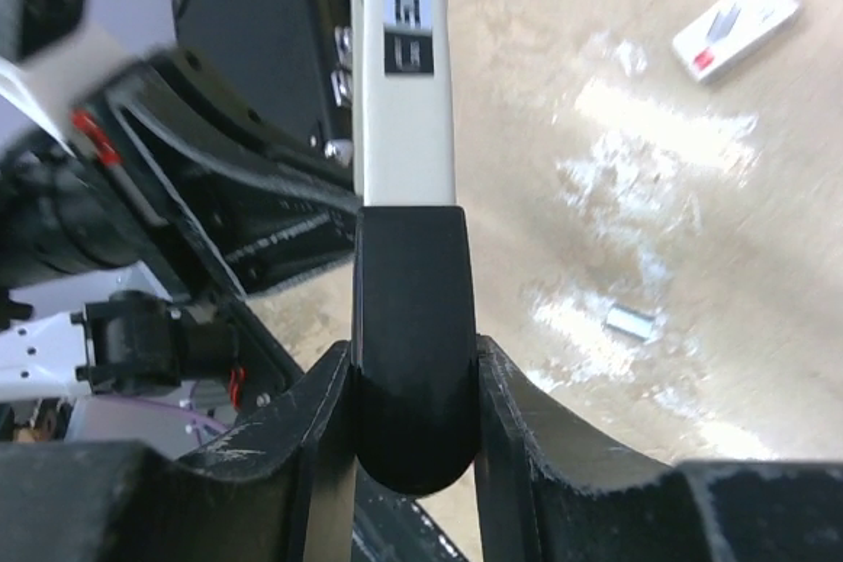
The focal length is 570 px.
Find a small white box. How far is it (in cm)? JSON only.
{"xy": [761, 6], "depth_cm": 28.9}
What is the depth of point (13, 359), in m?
0.438
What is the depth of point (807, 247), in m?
0.284
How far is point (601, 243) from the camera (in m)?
0.353
